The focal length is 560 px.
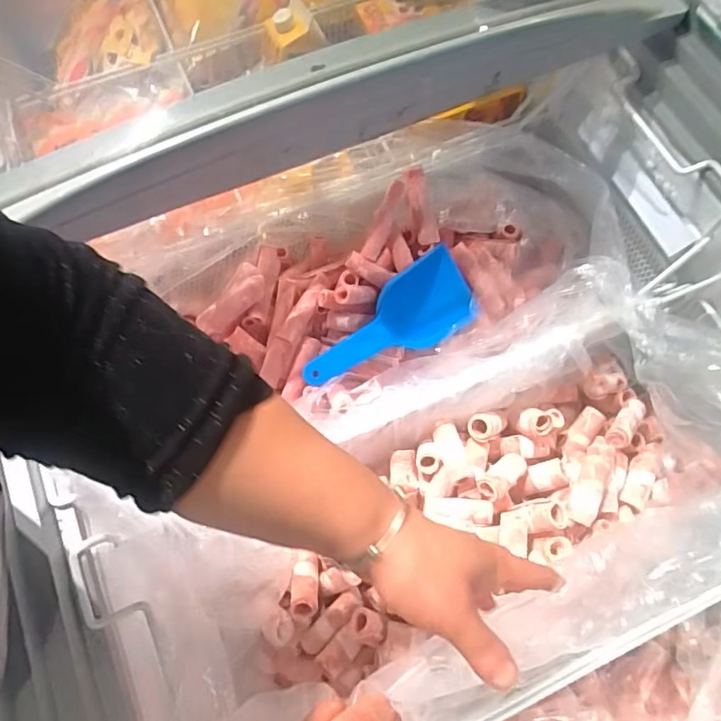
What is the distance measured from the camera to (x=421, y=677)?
420 millimetres

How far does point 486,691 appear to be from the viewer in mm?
474

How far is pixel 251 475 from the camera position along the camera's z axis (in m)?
0.298

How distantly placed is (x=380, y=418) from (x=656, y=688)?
40.0cm

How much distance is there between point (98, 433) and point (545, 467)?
1.550 ft

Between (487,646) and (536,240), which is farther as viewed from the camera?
(536,240)

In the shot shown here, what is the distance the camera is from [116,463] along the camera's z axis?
29.2cm

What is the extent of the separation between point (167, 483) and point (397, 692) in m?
0.259

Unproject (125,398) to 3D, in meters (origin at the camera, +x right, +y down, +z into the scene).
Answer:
(-0.116, 0.019, 0.275)

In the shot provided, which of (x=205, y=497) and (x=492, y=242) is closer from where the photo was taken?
(x=205, y=497)

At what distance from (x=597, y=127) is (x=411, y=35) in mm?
259

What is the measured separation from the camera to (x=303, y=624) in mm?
547

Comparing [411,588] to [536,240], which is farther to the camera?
[536,240]

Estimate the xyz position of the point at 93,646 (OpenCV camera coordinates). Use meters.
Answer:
(-0.195, 0.209, 0.405)

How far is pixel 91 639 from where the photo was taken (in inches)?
16.00

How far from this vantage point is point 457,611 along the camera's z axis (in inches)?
12.76

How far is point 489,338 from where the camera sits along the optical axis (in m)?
0.631

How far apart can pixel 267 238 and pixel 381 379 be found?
23.4cm

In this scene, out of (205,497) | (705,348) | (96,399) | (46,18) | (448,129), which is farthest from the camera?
(46,18)

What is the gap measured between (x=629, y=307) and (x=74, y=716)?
23.68 inches

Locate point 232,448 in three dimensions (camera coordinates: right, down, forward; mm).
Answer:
(-68, 47, 294)

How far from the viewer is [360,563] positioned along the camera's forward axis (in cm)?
33.2

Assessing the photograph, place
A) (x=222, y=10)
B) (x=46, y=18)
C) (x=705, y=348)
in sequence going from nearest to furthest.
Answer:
(x=705, y=348) < (x=222, y=10) < (x=46, y=18)
